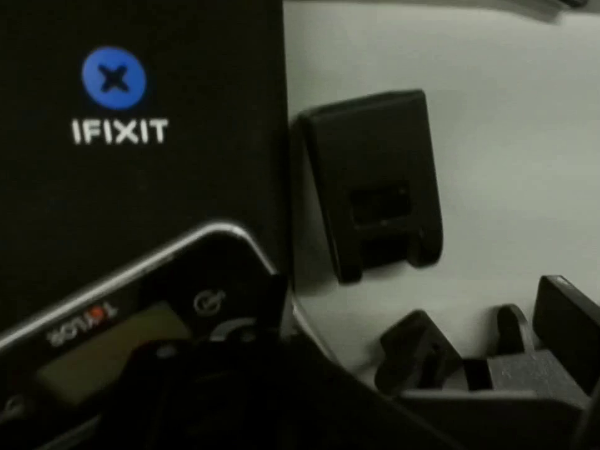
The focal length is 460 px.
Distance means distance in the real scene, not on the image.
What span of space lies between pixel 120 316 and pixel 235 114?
0.302 ft

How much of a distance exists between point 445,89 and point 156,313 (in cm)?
16.3

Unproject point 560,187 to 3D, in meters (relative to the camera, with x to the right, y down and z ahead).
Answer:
(0.135, -0.020, 0.229)

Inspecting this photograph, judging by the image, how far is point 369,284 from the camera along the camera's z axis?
236 millimetres

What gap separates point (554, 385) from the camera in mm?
215

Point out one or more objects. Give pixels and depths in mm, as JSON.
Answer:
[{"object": "silver-edged Taylor scale", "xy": [114, 350], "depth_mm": 192}, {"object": "black iFixit box", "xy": [176, 181], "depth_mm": 184}]

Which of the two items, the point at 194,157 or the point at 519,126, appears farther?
the point at 519,126

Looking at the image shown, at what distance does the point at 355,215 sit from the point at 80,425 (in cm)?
14.7

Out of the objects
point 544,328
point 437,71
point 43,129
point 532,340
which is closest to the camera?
point 544,328

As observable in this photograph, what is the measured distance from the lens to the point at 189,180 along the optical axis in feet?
0.605

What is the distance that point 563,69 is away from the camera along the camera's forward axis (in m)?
0.214

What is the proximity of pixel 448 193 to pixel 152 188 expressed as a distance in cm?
13.9

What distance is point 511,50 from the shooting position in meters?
0.210

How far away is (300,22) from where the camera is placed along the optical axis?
0.661 ft

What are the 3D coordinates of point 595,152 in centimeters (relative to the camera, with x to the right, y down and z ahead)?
(15.1, -3.7, 22.6)

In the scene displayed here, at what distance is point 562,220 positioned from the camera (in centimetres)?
23.4

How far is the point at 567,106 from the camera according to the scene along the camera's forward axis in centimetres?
21.8

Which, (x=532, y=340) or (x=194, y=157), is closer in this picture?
(x=194, y=157)
